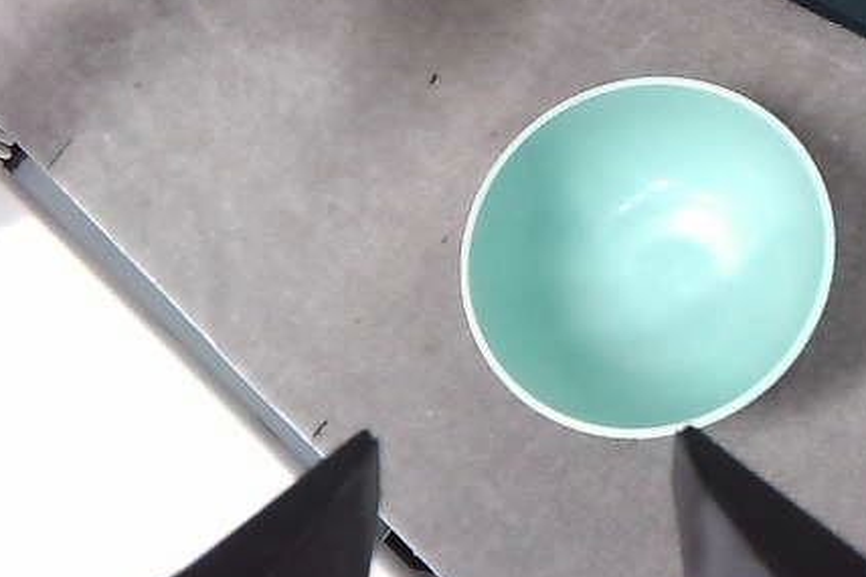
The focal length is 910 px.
grip width for the teal bowl at x=648, y=243 = 11.7 centimeters
